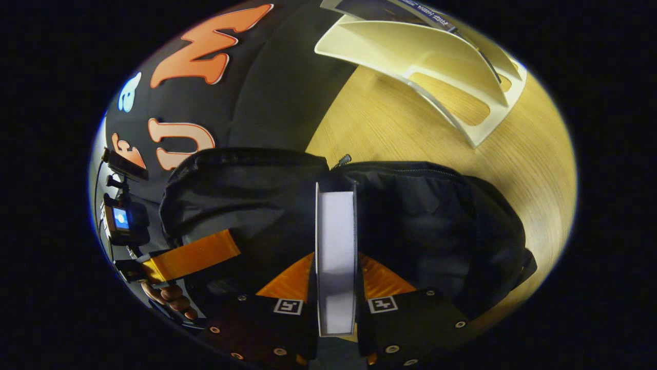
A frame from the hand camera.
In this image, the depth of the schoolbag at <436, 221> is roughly 151 mm.
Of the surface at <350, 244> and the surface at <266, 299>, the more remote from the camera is the surface at <350, 244>.
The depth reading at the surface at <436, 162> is 186 mm.
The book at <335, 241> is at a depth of 131 mm.
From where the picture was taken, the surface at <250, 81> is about 326 mm away.
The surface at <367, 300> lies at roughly 65 mm from the camera.
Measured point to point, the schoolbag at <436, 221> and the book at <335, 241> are 114 mm apart.
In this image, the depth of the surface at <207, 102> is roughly 316 mm.
